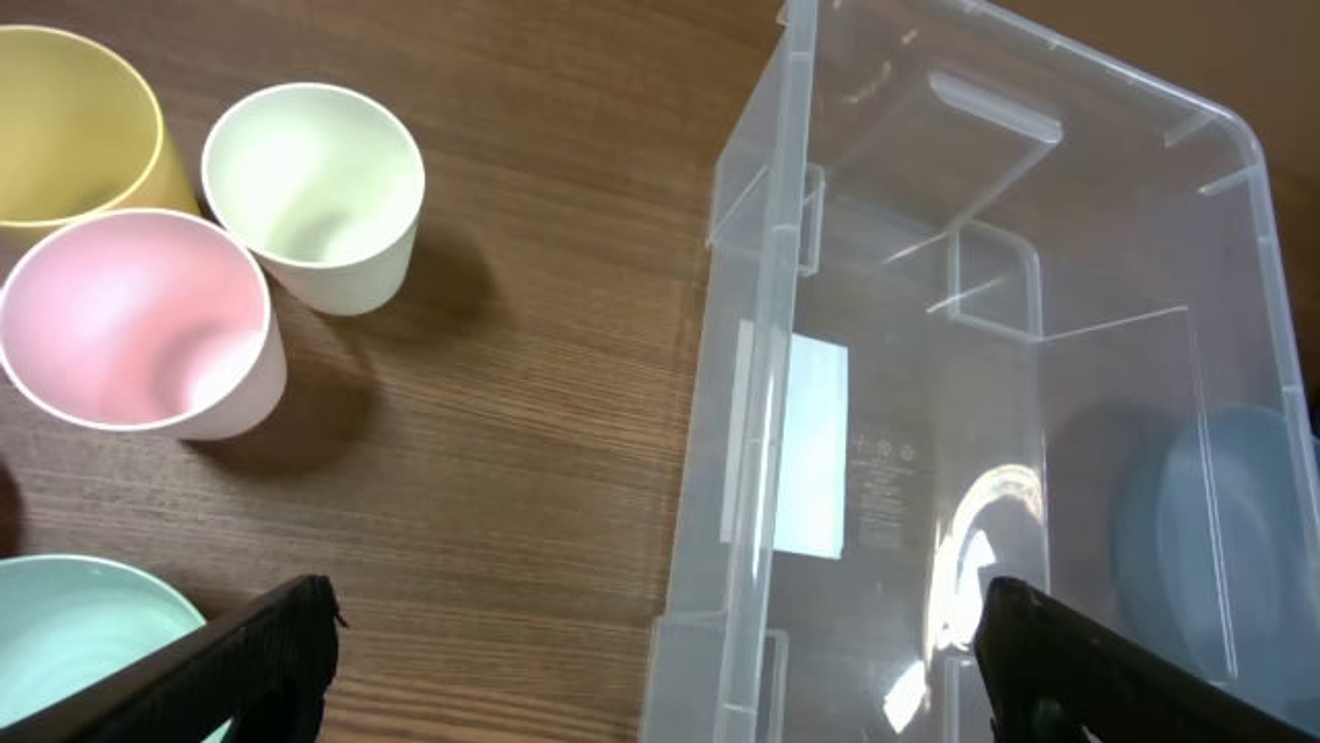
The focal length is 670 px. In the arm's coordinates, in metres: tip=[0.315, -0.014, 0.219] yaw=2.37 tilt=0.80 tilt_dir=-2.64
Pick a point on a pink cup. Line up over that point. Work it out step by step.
Pink cup: pixel (139, 331)
Going straight down, the gripper lands at: (507, 588)
Error right in the image ≈ -0.158 m
Error up in the image ≈ 0.100 m
Image right, in the arm's axes = (cos(yaw), sin(yaw)) = (cos(2.37), sin(2.37)) = (-0.717, 0.697)
Image up, in the arm's axes = (-sin(yaw), cos(yaw)) = (-0.697, -0.717)
Move = error right × image right + error up × image up = -0.158 × (-0.717, 0.697) + 0.100 × (-0.697, -0.717) = (0.044, -0.182) m
New position = tip + move = (0.315, -0.014) + (0.044, -0.182) = (0.359, -0.196) m
Distance to move = √(0.044² + (-0.182)²) = 0.187 m
Lined up to begin with (within 0.02 m)? 0.187 ≥ 0.02, so no
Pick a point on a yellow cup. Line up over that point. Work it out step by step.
Yellow cup: pixel (89, 157)
Going straight down, the gripper lands at: (507, 588)
Error right in the image ≈ -0.191 m
Error up in the image ≈ 0.173 m
Image right, in the arm's axes = (cos(yaw), sin(yaw)) = (cos(2.37), sin(2.37)) = (-0.717, 0.697)
Image up, in the arm's axes = (-sin(yaw), cos(yaw)) = (-0.697, -0.717)
Move = error right × image right + error up × image up = -0.191 × (-0.717, 0.697) + 0.173 × (-0.697, -0.717) = (0.016, -0.257) m
New position = tip + move = (0.315, -0.014) + (0.016, -0.257) = (0.331, -0.271) m
Distance to move = √(0.016² + (-0.257)²) = 0.257 m
Lined up to begin with (within 0.02 m)? 0.257 ≥ 0.02, so no
